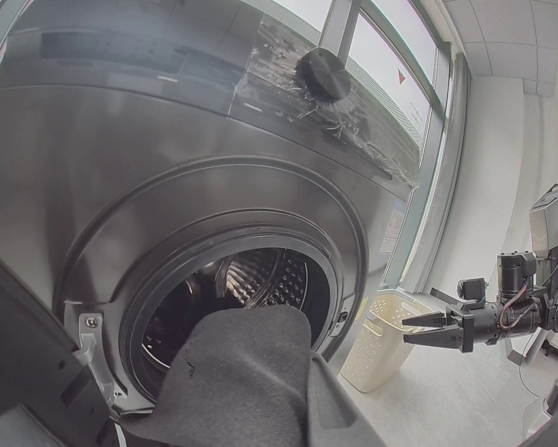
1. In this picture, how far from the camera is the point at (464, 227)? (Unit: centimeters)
163.5 centimeters
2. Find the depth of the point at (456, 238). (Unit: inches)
66.7 inches
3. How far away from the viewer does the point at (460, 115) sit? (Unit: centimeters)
152.9 centimeters
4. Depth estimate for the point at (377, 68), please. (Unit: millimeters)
1050 millimeters
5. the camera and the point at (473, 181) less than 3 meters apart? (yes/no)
yes
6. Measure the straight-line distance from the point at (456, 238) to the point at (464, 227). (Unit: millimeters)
149 millimeters
